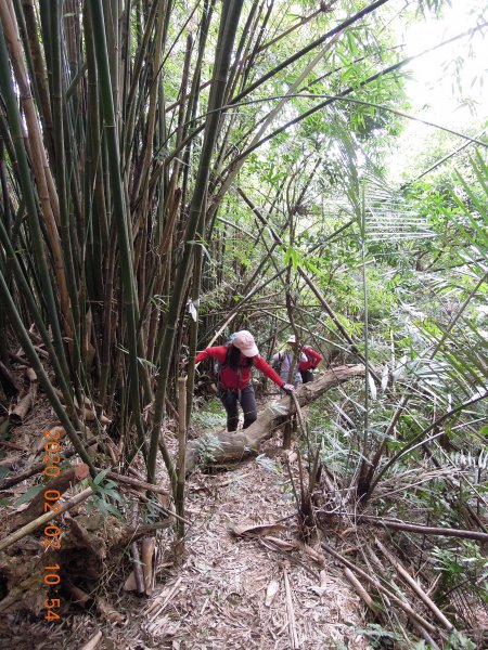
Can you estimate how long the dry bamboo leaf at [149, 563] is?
0.46 m
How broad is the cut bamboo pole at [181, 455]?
0.05 m
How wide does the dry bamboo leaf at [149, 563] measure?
0.11 m
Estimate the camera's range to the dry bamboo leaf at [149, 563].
3.51 m
